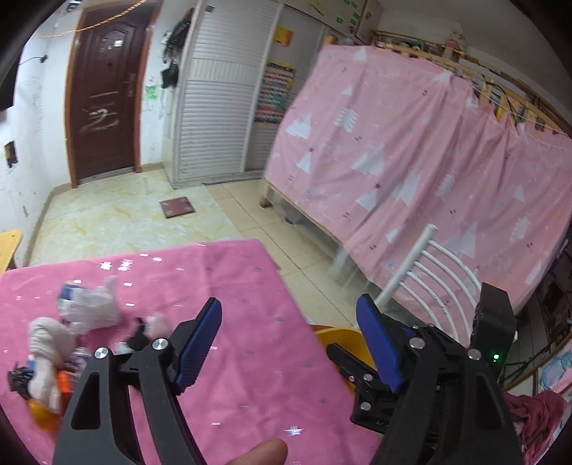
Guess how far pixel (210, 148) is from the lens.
1.84 m
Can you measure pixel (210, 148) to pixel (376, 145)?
1.47 m
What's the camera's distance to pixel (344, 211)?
1.33 m
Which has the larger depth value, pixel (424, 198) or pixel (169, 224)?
Pixel (169, 224)
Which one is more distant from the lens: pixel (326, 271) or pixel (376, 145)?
Pixel (326, 271)
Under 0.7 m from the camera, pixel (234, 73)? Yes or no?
No
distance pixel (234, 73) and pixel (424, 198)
1.78 m
